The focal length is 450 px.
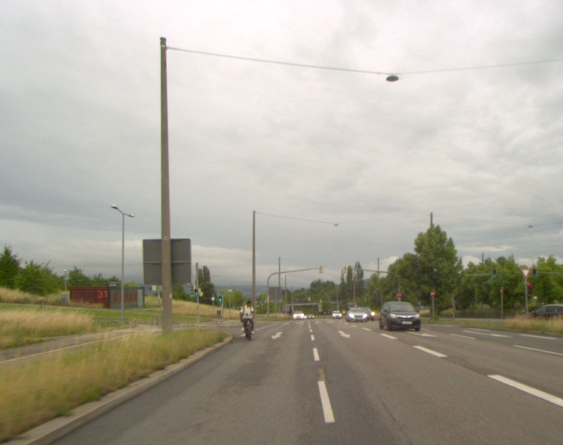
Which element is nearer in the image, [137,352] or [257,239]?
[137,352]

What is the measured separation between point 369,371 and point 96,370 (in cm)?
558

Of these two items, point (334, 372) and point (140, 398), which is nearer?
point (140, 398)

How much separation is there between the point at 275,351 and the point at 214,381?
200 inches

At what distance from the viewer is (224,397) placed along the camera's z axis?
305 inches

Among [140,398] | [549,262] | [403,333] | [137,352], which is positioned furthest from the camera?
[549,262]

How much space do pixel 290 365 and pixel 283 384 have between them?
2.54 metres

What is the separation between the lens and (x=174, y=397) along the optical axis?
806 centimetres

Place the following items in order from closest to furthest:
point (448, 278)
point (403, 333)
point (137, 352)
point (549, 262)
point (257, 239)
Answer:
point (137, 352) < point (403, 333) < point (448, 278) < point (257, 239) < point (549, 262)

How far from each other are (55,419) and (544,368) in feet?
31.8

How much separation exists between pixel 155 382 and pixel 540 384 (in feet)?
24.9

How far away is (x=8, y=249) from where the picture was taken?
212ft

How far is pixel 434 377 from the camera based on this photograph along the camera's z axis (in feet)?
28.4

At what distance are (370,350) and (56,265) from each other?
64.6 m

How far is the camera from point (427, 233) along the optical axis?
44.3 metres

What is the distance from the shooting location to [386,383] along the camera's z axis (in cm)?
824

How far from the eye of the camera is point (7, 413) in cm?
607

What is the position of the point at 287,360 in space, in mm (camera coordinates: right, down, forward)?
(225, 3879, 12272)

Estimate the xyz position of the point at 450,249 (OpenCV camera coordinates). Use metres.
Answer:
(16.76, 2.54, 42.59)

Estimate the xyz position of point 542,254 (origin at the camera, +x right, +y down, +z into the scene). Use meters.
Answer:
(37.76, 4.38, 60.77)

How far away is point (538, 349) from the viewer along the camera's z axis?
12.8 meters

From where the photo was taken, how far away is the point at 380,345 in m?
14.8

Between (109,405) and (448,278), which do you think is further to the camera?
(448,278)
